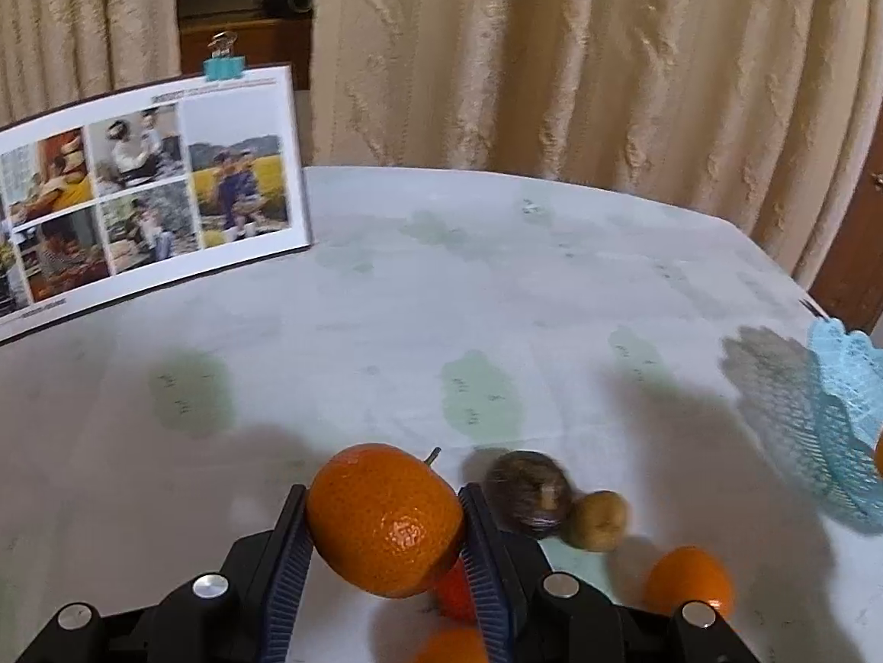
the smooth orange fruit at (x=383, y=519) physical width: 1.4 in
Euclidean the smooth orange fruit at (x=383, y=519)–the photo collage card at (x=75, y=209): 11.3 in
